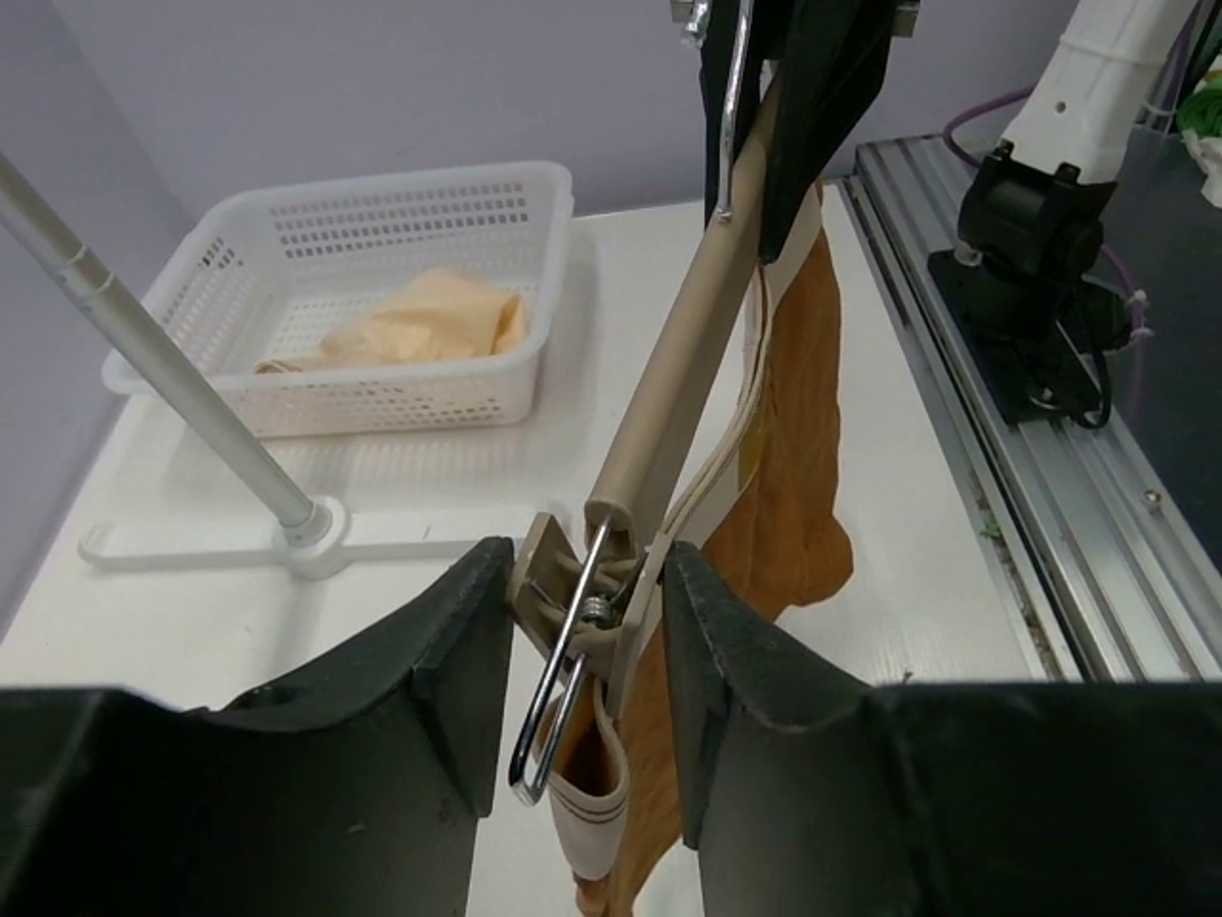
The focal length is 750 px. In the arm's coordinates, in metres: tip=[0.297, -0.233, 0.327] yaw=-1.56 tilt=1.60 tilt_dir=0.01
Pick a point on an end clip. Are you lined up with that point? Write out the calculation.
End clip: pixel (575, 612)
Spot straight below the gripper: (587, 552)
Error right in the picture ≈ -0.002 m
Error up in the picture ≈ -0.014 m
Picture right, in the arm's axes = (cos(yaw), sin(yaw)) = (cos(-1.56), sin(-1.56)) = (0.011, -1.000)
Picture up, in the arm's axes = (-sin(yaw), cos(yaw)) = (1.000, 0.011)
Move = error right * picture right + error up * picture up = -0.002 * (0.011, -1.000) + (-0.014) * (1.000, 0.011) = (-0.014, 0.002) m
Target = tip + move = (0.297, -0.233) + (-0.014, 0.002) = (0.283, -0.231) m
Length of the move = sqrt((-0.014)^2 + 0.002^2) = 0.014 m
Lined up (within 0.02 m)? 0.014 < 0.02, so yes
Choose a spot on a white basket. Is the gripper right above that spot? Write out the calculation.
White basket: pixel (403, 392)
Spot straight below the gripper: (587, 552)
Error right in the picture ≈ -0.192 m
Error up in the picture ≈ 0.315 m
Picture right, in the arm's axes = (cos(yaw), sin(yaw)) = (cos(-1.56), sin(-1.56)) = (0.011, -1.000)
Picture up, in the arm's axes = (-sin(yaw), cos(yaw)) = (1.000, 0.011)
Move = error right * picture right + error up * picture up = -0.192 * (0.011, -1.000) + 0.315 * (1.000, 0.011) = (0.313, 0.195) m
Target = tip + move = (0.297, -0.233) + (0.313, 0.195) = (0.610, -0.038) m
Length of the move = sqrt(0.313^2 + 0.195^2) = 0.369 m
Lined up (within 0.02 m)? 0.369 >= 0.02, so no
